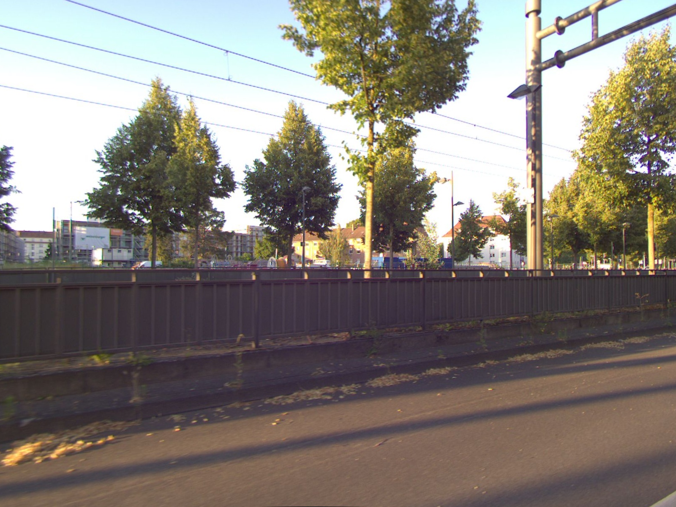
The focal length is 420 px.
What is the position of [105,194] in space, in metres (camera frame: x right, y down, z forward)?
(-13.79, -3.38, 24.03)

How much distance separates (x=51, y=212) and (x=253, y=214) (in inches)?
652

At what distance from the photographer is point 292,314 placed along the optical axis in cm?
548

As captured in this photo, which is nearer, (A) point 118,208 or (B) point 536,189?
(B) point 536,189

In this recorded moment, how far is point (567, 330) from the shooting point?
332 inches

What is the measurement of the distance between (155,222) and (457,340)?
77.6ft

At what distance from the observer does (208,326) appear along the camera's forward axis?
489 centimetres

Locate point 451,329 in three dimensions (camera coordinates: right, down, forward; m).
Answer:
(1.88, 1.21, 7.01)

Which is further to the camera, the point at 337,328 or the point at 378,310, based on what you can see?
the point at 378,310

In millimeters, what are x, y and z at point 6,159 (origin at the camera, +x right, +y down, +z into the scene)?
(-18060, -4897, 21747)

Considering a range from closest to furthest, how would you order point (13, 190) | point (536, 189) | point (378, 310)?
point (378, 310), point (536, 189), point (13, 190)

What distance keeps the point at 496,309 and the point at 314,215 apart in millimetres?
23057

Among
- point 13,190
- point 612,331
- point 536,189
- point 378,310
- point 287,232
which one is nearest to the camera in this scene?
point 378,310

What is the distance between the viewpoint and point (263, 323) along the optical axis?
5.27 metres

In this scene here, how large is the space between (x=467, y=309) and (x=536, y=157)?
4.28m

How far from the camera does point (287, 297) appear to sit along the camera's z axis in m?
5.44

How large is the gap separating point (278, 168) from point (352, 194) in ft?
30.0

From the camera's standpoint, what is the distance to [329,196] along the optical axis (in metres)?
31.0

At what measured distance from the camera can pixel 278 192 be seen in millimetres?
28122

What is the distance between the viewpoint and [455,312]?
7212 millimetres

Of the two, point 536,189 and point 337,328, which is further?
point 536,189

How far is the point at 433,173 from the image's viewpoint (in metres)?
20.4

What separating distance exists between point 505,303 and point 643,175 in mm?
9007
